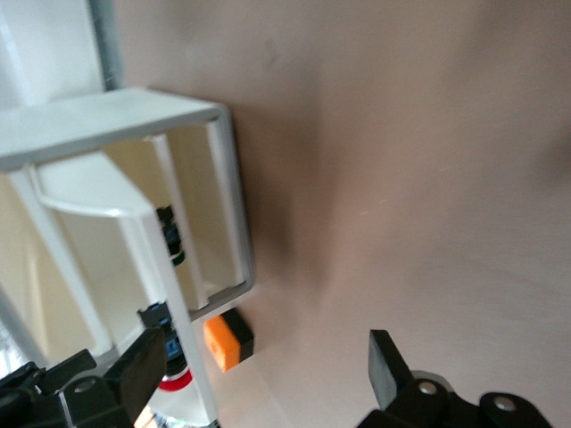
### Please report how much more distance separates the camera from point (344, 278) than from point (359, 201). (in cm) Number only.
5.4

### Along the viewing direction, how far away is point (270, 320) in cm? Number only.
53.8

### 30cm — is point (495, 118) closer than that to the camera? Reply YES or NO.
YES

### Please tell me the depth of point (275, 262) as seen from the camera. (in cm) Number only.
46.0

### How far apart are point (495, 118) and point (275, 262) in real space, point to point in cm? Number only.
32.4

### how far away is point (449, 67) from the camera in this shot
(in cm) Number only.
19.7

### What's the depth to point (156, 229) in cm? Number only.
27.8

